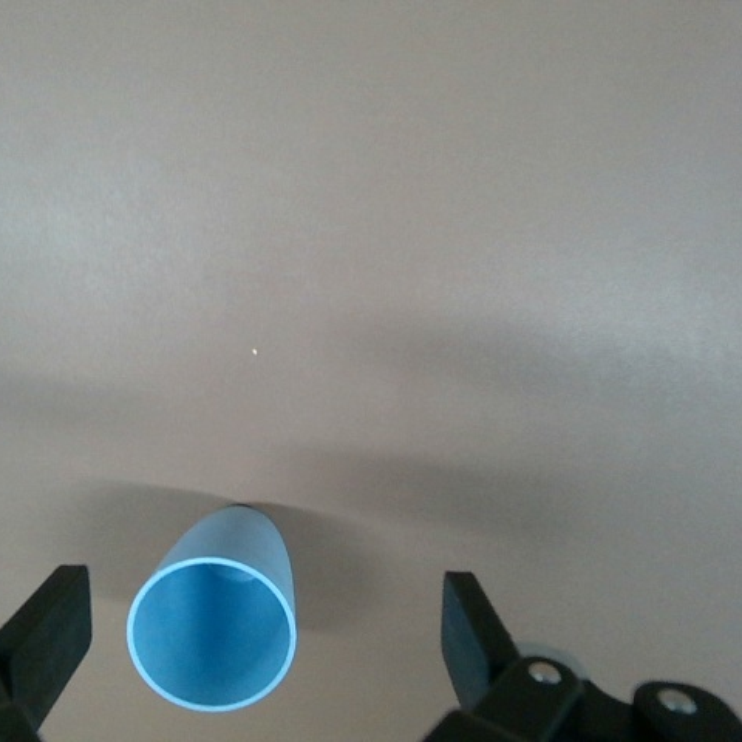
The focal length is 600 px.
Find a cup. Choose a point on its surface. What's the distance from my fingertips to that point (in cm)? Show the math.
Where the fingertips would meet: pixel (267, 604), depth ≈ 16.4 cm
Cup: pixel (214, 625), depth ≈ 34.4 cm
Forward = object depth − fingertip depth = 34.4 − 16.4 = 18.0 cm
Right of the fingertips ≈ -4.2 cm
Down from the fingertips ≈ 8.1 cm
Straight-line distance = √(forward² + right² + down²) = √(18.0² + (-4.2)² + 8.1²) = 20.2 cm
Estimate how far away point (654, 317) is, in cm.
36.0
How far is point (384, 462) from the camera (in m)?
0.372
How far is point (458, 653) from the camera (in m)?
0.135
